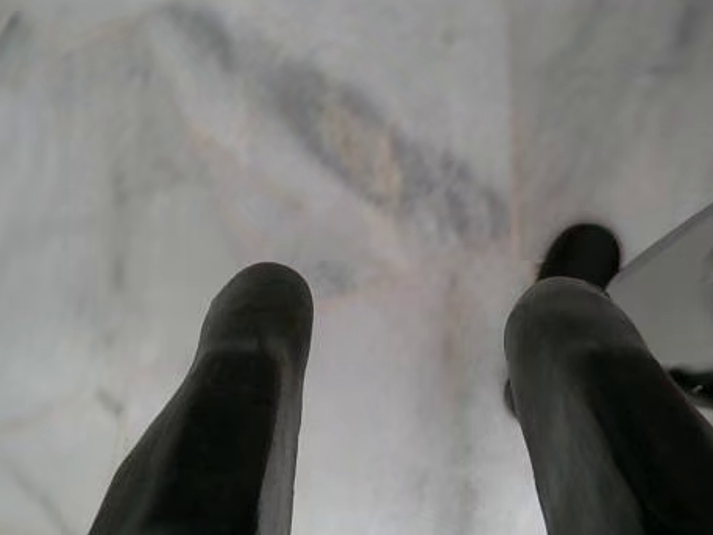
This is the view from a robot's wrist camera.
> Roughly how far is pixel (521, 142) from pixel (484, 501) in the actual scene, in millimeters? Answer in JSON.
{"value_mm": 350}
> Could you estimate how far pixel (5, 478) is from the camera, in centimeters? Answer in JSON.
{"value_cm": 65.8}
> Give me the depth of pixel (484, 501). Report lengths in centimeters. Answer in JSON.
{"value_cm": 61.6}
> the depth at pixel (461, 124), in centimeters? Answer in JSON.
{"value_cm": 60.0}
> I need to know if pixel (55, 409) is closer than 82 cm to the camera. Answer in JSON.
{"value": true}
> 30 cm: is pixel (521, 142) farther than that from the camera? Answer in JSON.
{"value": true}
